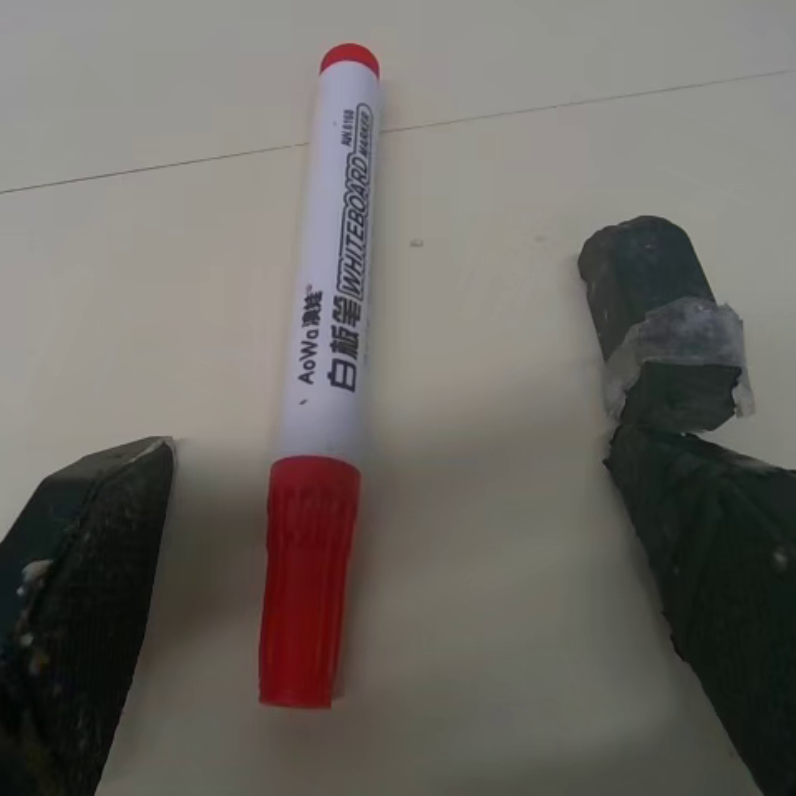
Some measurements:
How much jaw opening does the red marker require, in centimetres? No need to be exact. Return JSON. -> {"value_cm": 1}
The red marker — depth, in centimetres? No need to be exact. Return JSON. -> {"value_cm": 10}
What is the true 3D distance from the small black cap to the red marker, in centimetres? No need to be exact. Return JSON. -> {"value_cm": 5}
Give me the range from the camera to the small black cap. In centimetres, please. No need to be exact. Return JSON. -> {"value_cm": 10}
